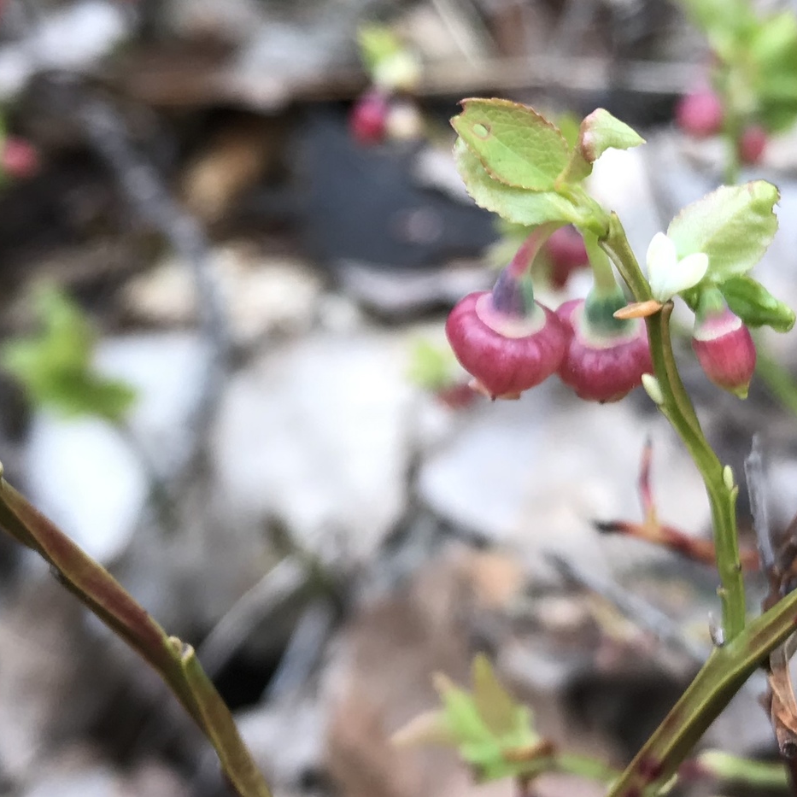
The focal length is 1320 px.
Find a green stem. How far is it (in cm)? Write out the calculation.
Pixel: (688, 432)
Edge pixels: (618, 219), (740, 635)
Apparent size = sqrt((740 - 618)^2 + (635 - 219)^2) = 434 px
True size ≈ 1.9 cm
Depth = focal length * true size / apparent size = 1320 * 1.9 / 434 = 5.8 cm
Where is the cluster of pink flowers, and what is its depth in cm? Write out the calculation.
Pixel: (576, 342)
Edge pixels: (446, 327), (754, 359)
Apparent size = sqrt((754 - 446)^2 + (359 - 327)^2) = 310 px
True size ≈ 1.4 cm
Depth = focal length * true size / apparent size = 1320 * 1.4 / 310 = 6.0 cm
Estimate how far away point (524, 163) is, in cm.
5.3
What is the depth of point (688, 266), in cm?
5.5
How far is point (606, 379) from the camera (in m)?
0.062
